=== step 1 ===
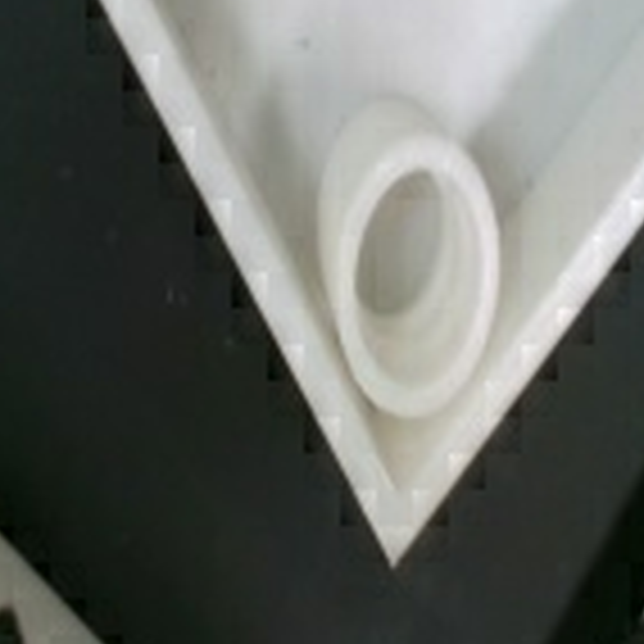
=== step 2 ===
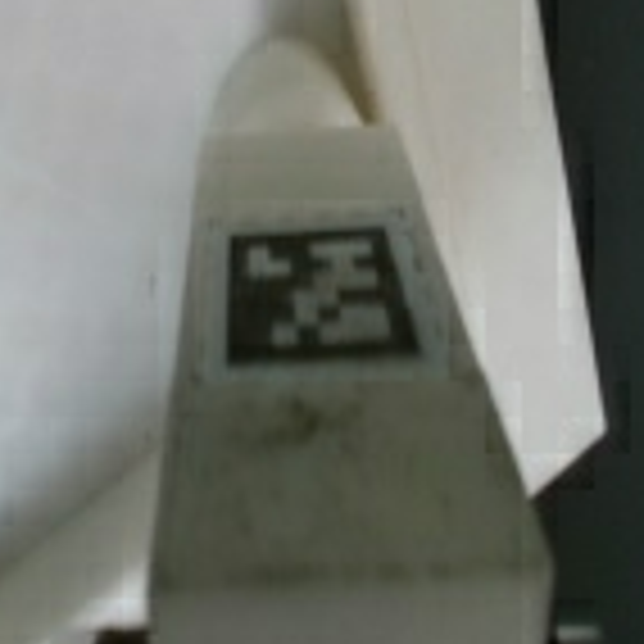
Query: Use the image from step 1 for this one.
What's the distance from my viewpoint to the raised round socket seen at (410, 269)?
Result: Its depth is about 16.8 cm.
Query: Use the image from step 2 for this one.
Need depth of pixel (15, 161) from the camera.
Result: About 14.1 cm.
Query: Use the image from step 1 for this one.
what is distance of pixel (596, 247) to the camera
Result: Depth: 14.4 cm.
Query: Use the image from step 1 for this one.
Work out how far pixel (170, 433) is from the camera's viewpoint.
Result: Depth: 16.6 cm.
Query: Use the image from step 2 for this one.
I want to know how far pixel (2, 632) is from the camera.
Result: That's 14.5 cm.
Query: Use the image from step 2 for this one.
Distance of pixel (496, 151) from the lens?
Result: Close to 12.8 cm.
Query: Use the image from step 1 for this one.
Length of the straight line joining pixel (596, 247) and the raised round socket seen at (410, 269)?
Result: About 4.1 cm, straight-line.
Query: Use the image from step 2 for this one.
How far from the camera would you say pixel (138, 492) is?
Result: Approximately 15.2 cm.
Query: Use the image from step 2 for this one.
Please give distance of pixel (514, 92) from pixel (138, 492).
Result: Estimated: 8.8 cm.
